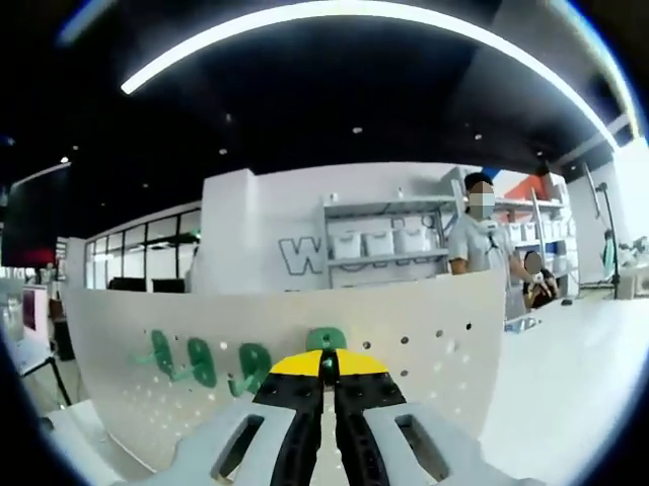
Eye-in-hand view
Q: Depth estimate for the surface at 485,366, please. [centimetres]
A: 12.1 centimetres
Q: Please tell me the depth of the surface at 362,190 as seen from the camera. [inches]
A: 105.5 inches
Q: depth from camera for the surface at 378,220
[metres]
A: 2.585 metres
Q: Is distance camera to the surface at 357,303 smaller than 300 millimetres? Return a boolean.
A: True
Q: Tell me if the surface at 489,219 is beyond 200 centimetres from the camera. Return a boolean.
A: False
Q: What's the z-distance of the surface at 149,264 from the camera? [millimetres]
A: 3259 millimetres
